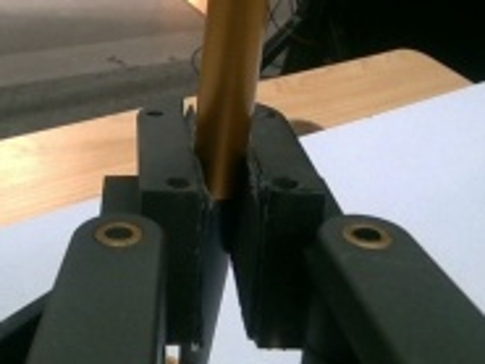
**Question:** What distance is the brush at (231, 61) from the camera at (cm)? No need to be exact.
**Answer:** 9 cm

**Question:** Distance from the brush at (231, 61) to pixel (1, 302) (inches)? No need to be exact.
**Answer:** 10 in

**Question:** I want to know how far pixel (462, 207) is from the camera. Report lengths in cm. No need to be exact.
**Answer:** 44 cm

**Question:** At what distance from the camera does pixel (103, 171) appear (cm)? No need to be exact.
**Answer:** 40 cm

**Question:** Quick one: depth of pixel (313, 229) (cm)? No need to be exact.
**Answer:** 8 cm

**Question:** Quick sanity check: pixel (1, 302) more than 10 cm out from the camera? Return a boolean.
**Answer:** true

